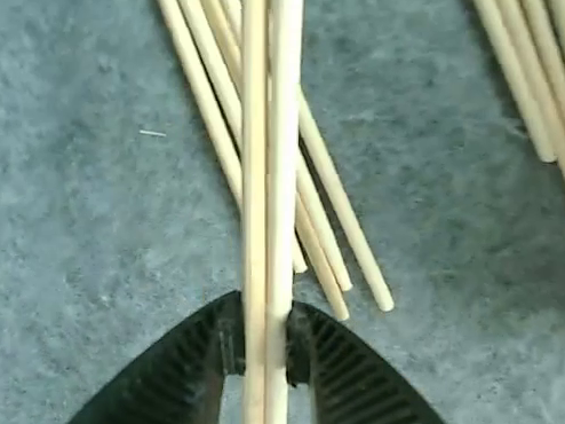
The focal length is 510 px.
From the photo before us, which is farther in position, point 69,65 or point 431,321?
point 431,321

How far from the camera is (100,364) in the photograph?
189 millimetres

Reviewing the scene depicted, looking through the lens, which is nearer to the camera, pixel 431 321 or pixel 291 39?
pixel 291 39

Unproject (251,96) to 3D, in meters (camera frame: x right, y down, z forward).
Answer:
(-0.007, -0.025, 0.112)

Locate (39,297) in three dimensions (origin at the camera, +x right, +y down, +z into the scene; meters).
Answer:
(-0.084, 0.030, 0.182)

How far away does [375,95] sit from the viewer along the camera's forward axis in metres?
0.173

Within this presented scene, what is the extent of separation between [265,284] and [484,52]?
112 millimetres

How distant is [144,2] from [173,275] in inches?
3.56

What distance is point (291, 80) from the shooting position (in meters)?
0.110

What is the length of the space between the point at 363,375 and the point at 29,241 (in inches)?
5.15

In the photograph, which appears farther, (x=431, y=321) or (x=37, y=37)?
(x=431, y=321)

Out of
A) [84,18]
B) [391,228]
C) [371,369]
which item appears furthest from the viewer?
[391,228]

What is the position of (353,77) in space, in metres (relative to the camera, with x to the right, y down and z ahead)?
(0.024, -0.045, 0.171)

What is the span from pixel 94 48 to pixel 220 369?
11.3cm

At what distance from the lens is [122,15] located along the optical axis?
164mm

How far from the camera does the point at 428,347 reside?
0.195 metres

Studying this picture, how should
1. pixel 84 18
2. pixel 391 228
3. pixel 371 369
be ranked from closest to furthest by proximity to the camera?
pixel 371 369 → pixel 84 18 → pixel 391 228

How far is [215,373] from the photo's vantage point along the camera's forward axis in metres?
0.104

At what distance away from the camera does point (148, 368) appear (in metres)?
0.098

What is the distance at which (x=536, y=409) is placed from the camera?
0.203 meters

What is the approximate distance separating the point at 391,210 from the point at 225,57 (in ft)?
0.252

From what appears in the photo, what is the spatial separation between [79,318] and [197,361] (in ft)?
0.329

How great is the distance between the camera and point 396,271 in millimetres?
188
